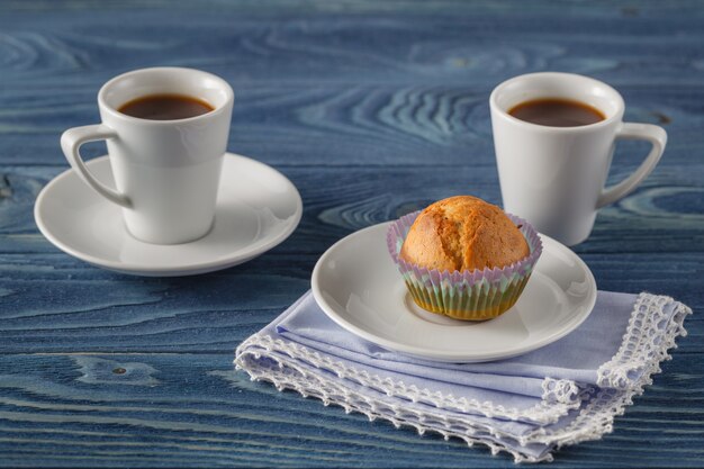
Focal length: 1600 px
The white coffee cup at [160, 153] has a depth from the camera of 762 mm.
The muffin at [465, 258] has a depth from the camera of 711 mm.
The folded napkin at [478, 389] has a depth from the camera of 680 mm.
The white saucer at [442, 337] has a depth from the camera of 708 mm.
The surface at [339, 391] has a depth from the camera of 688 mm.
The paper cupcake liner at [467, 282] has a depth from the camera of 703 mm.
